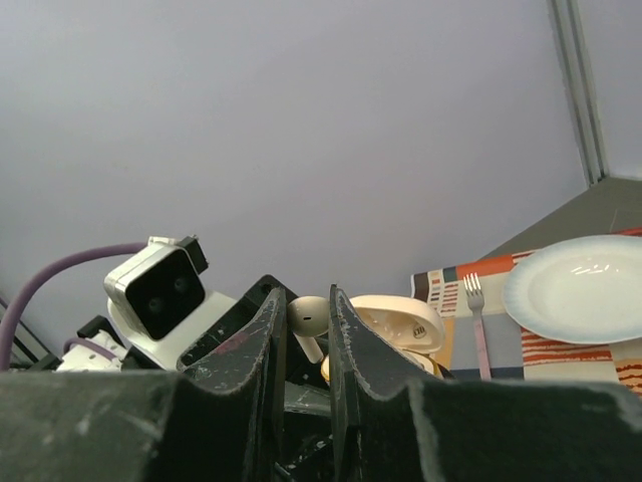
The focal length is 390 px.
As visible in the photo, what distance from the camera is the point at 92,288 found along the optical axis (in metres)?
0.585

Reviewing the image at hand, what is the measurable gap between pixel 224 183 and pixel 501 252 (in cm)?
48.9

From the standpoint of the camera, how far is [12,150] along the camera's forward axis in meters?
0.514

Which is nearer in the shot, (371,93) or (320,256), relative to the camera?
(371,93)

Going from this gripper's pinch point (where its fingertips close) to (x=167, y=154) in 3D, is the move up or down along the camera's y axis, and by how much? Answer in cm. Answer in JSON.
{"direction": "up", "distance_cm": 15.0}

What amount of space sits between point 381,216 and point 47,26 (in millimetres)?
541

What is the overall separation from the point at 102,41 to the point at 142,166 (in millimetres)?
164

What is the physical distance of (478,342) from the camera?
0.534 metres

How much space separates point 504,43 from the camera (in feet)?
2.180

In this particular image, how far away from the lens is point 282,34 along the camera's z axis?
0.564 metres

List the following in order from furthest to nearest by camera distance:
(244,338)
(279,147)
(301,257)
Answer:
1. (301,257)
2. (279,147)
3. (244,338)

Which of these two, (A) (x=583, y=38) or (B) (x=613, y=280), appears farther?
(A) (x=583, y=38)

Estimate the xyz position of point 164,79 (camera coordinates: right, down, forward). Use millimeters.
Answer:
(-216, -227, 538)

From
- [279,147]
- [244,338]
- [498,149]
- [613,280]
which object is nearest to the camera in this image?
[244,338]

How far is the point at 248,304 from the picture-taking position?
0.225m

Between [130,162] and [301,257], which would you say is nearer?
[130,162]

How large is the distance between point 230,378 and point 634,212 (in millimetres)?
765

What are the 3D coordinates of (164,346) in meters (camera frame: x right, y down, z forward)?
(-0.087, 0.057, 0.216)

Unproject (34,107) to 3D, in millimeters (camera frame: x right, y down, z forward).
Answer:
(-374, -178, 508)

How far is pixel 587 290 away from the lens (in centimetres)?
51.1

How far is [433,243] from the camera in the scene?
735 mm

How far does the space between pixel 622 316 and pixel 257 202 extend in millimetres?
506

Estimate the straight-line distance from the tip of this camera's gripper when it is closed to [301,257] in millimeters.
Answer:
522

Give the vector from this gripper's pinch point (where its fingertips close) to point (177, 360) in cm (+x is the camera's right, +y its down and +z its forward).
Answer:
(-6.8, 3.8, 4.7)

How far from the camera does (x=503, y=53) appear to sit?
0.669 m

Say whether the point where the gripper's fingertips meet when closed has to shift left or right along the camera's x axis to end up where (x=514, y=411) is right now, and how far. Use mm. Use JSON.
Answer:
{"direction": "right", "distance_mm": 20}

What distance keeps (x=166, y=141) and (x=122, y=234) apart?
0.153m
